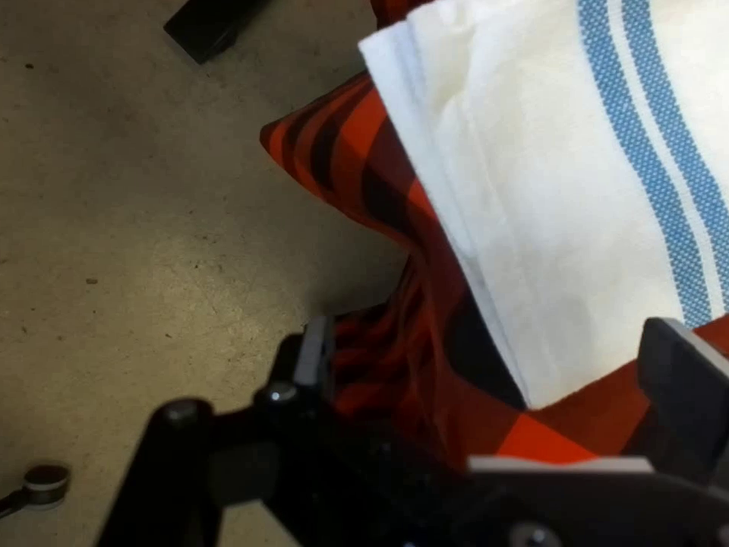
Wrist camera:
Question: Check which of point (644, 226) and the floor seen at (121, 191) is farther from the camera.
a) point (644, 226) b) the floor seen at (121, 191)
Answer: b

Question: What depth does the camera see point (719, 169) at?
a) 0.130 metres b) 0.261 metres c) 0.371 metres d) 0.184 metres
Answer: d

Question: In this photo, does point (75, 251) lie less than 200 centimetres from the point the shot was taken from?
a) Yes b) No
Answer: a

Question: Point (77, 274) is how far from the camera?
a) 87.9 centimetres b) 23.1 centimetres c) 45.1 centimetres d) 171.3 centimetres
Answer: a

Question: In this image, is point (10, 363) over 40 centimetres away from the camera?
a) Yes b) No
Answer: a

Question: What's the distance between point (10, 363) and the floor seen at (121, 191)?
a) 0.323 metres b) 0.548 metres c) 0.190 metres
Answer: a

